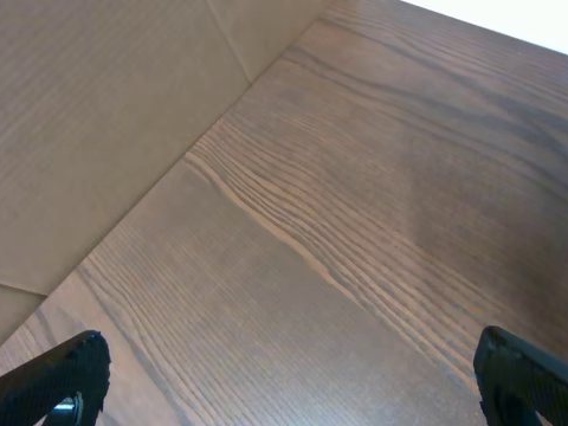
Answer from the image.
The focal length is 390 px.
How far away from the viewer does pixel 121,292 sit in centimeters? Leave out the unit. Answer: 43.8
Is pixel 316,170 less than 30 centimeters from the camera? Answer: No
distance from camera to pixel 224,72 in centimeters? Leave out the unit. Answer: 47.2
